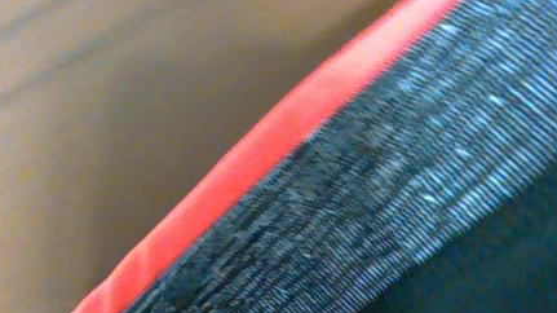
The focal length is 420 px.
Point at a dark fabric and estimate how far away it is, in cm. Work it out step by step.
Pixel: (517, 74)
Endpoints: (323, 126), (433, 254)
Size in pixels = sqrt((433 - 323)^2 + (254 - 126)^2) = 169 px
True size ≈ 3.9 cm
Distance = focal length * true size / size in pixels = 420 * 3.9 / 169 = 9.7 cm
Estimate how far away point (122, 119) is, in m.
0.10
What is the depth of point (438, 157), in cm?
9.2
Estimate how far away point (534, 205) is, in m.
0.09
